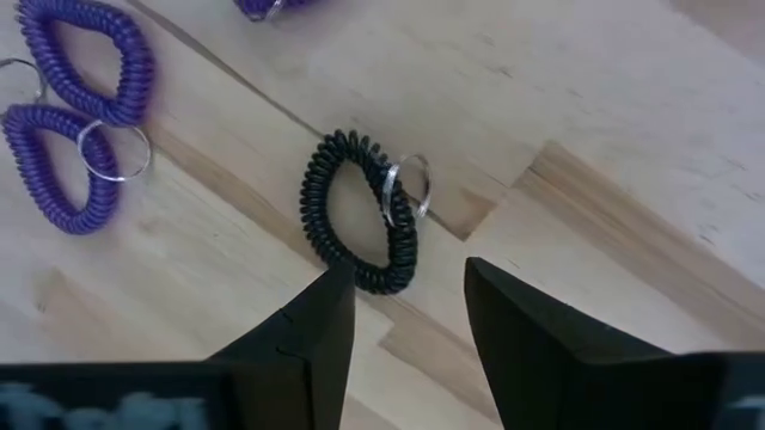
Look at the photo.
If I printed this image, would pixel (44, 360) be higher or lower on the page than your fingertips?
lower

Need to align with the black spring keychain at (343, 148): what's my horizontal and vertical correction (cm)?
2.3 left and 3.0 up

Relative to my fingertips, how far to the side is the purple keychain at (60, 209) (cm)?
15.0 left

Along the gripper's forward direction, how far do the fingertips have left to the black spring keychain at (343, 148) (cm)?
3.4

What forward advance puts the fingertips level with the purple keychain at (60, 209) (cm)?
6.2

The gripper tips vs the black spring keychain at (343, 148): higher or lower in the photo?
lower

